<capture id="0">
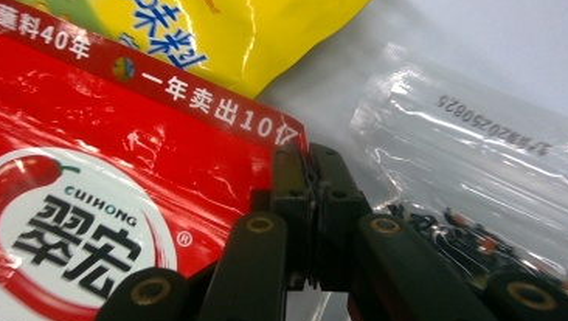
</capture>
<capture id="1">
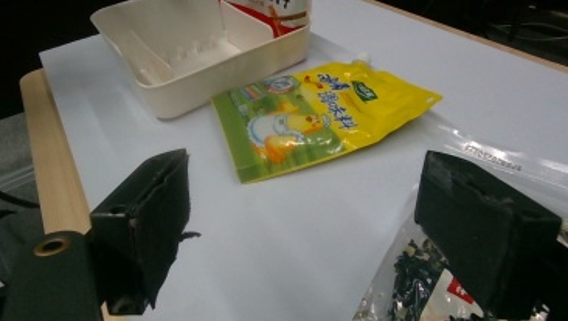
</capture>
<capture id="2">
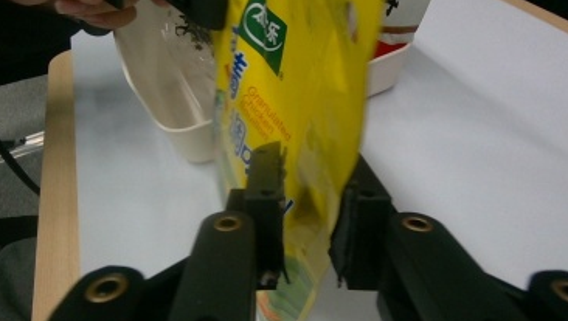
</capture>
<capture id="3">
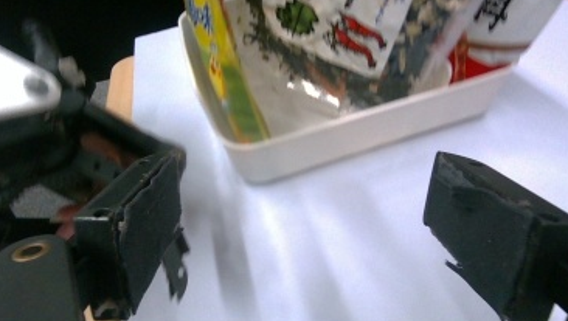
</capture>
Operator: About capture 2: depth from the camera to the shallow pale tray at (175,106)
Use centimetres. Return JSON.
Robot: {"answer_cm": 31.1}
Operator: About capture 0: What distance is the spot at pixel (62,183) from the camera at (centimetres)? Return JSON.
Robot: {"answer_cm": 10.6}
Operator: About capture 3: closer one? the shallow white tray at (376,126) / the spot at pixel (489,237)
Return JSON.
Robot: {"answer": "spot at pixel (489,237)"}
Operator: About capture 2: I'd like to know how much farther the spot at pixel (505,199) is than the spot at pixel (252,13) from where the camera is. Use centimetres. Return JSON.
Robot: {"answer_cm": 11.1}
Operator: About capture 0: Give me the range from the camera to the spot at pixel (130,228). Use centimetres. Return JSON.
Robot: {"answer_cm": 10.2}
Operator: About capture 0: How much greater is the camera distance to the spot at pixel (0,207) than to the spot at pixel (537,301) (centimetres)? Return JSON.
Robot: {"answer_cm": 6.4}
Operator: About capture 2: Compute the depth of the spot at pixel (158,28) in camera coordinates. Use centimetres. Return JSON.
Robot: {"answer_cm": 30.1}
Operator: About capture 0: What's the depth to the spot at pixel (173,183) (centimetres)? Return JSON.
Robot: {"answer_cm": 10.6}
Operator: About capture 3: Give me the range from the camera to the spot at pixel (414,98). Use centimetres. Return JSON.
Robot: {"answer_cm": 22.9}
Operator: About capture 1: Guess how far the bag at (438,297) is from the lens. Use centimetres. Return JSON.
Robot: {"answer_cm": 19.0}
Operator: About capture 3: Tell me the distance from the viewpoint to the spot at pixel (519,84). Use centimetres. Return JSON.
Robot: {"answer_cm": 30.0}
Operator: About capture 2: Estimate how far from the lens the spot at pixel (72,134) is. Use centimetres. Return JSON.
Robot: {"answer_cm": 33.0}
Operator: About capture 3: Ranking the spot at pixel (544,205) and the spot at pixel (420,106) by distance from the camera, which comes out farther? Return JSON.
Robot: {"answer": "spot at pixel (420,106)"}
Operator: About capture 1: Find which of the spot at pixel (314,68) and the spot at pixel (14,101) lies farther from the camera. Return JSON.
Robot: {"answer": "spot at pixel (14,101)"}
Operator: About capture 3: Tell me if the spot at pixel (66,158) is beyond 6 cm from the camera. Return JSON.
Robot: {"answer": true}
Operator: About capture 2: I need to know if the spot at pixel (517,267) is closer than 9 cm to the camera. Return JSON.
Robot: {"answer": false}
